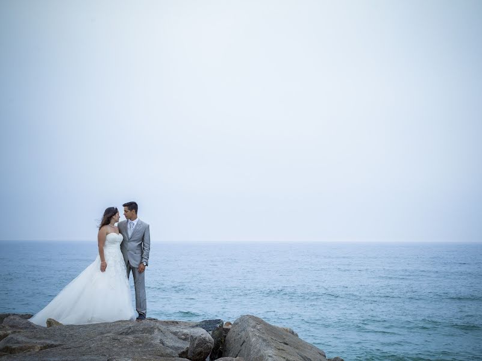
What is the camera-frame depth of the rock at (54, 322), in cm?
739.5
